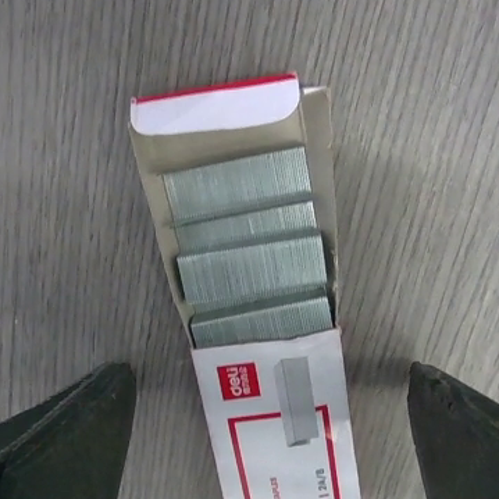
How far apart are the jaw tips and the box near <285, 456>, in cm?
2.2 cm
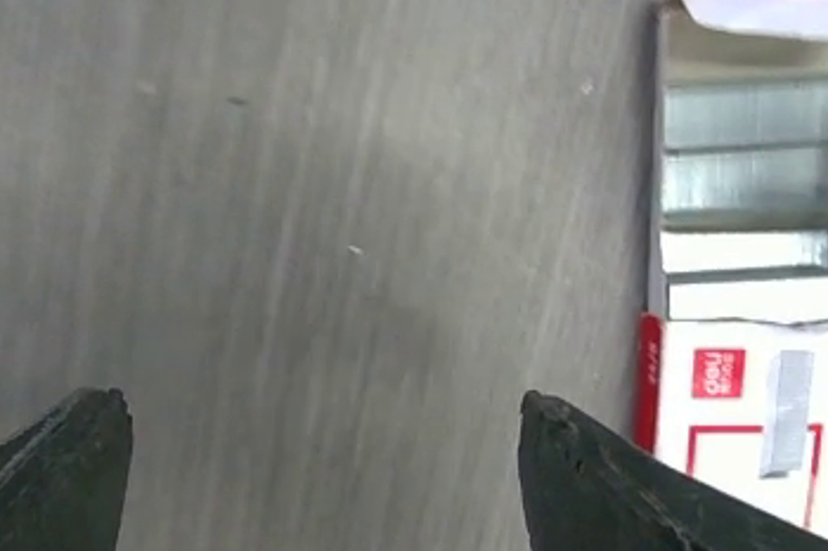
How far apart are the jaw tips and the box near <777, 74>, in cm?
10.9 cm
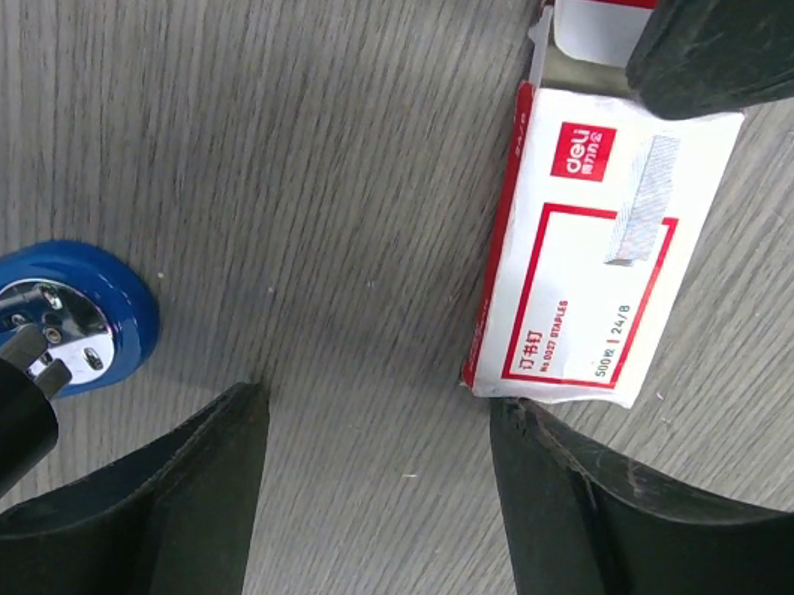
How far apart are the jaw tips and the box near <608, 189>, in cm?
7.4 cm
